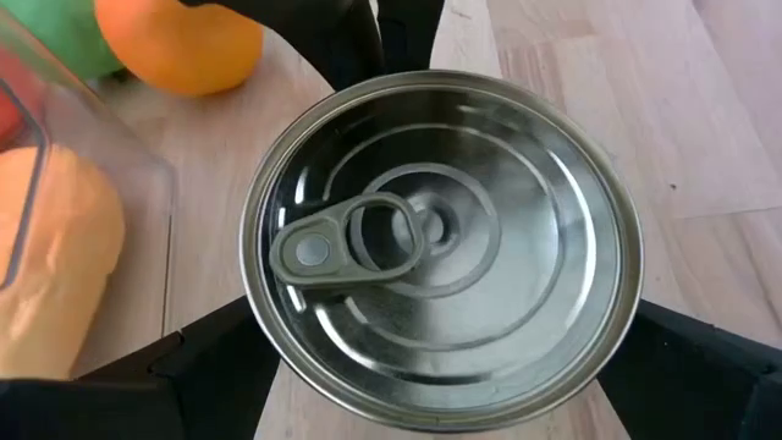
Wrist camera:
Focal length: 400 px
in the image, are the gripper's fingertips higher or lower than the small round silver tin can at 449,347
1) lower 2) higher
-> 2
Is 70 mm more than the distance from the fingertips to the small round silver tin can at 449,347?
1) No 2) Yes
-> 2
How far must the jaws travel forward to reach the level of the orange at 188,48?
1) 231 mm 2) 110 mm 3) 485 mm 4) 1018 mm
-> 2
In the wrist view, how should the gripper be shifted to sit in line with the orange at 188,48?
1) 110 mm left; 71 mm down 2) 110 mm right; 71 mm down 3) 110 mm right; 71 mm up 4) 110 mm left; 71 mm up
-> 4
